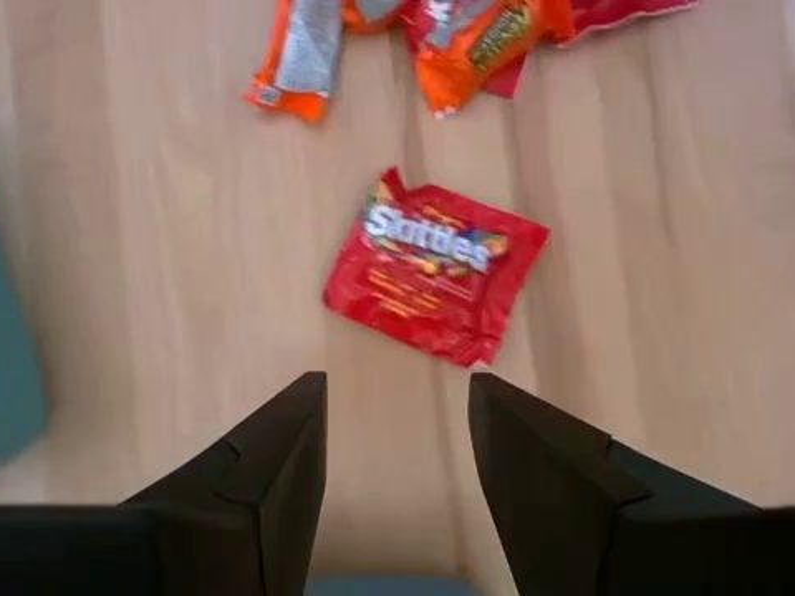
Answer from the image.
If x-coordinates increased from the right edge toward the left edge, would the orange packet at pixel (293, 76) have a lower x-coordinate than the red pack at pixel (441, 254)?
no
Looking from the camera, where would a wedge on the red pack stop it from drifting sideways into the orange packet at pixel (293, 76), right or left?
left
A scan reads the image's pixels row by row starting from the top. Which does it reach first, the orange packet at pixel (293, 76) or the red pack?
the orange packet
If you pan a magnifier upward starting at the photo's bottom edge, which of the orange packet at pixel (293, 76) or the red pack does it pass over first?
the red pack
